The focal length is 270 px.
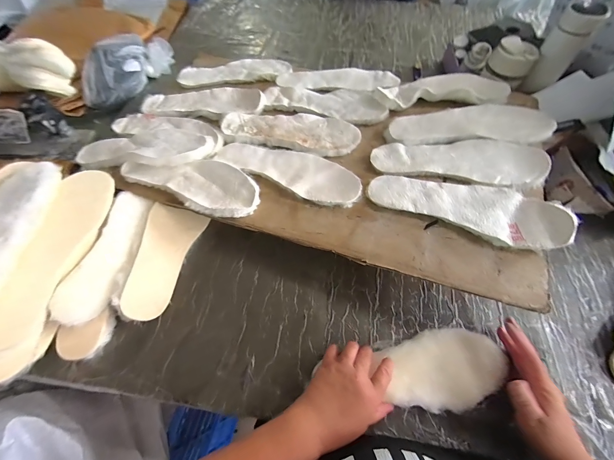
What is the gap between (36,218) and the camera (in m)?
0.390

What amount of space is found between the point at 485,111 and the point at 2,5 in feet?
4.769

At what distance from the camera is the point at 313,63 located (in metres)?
0.768

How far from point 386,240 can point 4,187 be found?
58.9cm

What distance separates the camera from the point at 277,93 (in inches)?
24.04

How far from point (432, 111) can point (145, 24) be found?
849 mm

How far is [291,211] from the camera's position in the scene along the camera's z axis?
0.460 m

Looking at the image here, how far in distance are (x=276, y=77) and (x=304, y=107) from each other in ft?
0.508

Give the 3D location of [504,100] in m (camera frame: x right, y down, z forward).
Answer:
(0.393, -0.259, 0.544)

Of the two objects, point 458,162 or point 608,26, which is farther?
point 608,26

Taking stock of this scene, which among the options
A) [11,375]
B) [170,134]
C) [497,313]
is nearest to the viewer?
[11,375]

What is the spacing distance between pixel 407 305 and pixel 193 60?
2.638 feet

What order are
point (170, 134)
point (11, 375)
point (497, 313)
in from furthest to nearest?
point (170, 134) → point (497, 313) → point (11, 375)

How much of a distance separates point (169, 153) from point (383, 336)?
1.607 ft

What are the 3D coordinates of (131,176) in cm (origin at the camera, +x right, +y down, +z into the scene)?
(-32.4, -9.9, 50.6)

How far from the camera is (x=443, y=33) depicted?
0.828m

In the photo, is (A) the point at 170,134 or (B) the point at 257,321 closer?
(B) the point at 257,321

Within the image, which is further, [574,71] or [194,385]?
[574,71]

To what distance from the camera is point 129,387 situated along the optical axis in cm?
39.3

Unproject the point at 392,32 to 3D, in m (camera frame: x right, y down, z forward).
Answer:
(0.263, -0.605, 0.836)

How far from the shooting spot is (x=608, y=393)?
0.392 m

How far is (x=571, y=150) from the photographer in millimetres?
531

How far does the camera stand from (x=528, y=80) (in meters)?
0.572
